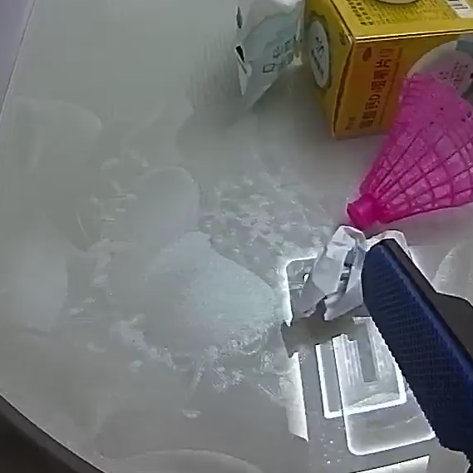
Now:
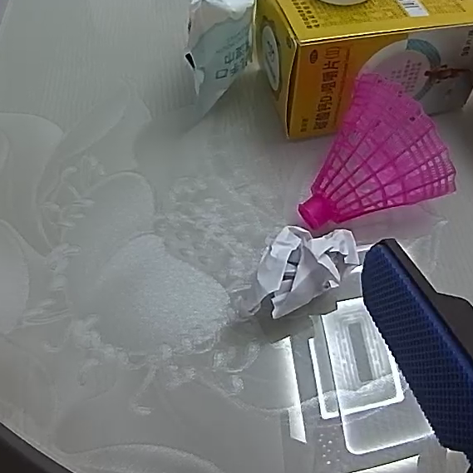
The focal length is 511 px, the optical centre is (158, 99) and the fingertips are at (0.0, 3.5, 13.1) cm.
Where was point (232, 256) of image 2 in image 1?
[279, 255]
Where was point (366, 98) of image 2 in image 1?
[417, 98]
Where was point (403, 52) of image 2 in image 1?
[452, 53]
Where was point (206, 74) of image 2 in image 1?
[254, 68]
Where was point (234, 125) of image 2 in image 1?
[280, 122]
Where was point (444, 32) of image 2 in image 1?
out of view
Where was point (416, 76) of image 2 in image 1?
[461, 77]
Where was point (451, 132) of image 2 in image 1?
out of view
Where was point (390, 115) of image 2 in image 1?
[442, 116]
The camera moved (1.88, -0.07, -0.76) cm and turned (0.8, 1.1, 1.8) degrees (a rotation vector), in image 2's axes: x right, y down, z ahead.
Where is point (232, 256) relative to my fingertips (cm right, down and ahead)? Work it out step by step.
Match in image 1: (279, 255)
Lens distortion: too large to triangulate
Depth ≈ 22.5 cm
Right of the camera ≈ 3.4 cm
Down from the camera ≈ 7.2 cm
From the fingertips = (right, down, depth) - fingertips = (3.4, 7.2, 22.5) - (0.0, 3.5, 13.1) = (3.4, 3.7, 9.4) cm
Between the fingers? no
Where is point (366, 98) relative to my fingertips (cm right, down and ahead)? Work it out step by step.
Match in image 1: (417, 98)
Lens distortion: too large to triangulate
Depth ≈ 22.3 cm
Right of the camera ≈ 9.6 cm
Down from the camera ≈ 0.0 cm
From the fingertips = (right, down, depth) - fingertips = (9.6, 0.0, 22.3) - (0.0, 3.5, 13.1) = (9.6, -3.5, 9.2) cm
Between the fingers? no
